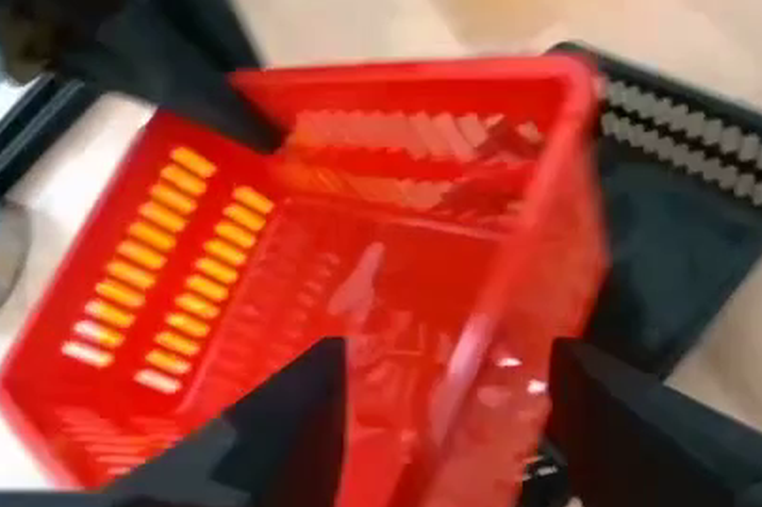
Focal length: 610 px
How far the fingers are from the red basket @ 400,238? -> 3.3 in.
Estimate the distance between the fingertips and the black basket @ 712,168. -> 7.2 in.
